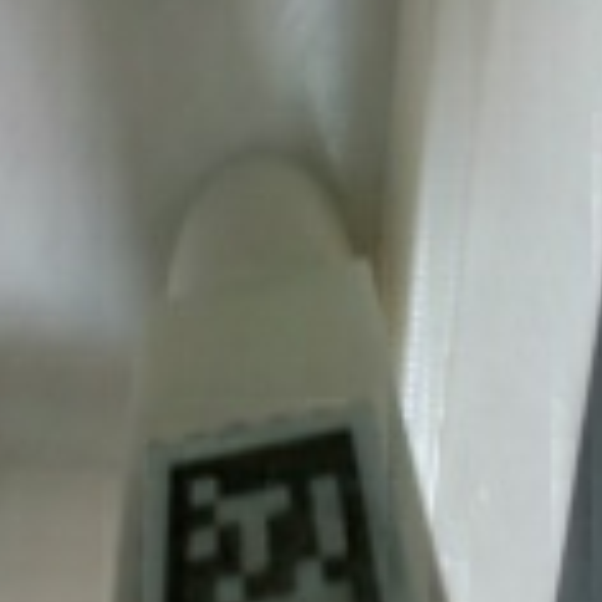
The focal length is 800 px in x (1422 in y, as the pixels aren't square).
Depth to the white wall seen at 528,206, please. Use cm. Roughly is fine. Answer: 10 cm
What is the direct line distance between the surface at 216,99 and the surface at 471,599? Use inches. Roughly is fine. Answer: 2 in
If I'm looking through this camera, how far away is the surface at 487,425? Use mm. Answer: 112 mm
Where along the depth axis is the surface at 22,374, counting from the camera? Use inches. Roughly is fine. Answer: 5 in
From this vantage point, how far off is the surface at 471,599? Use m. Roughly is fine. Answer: 0.12 m
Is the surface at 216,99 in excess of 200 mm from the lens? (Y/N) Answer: N
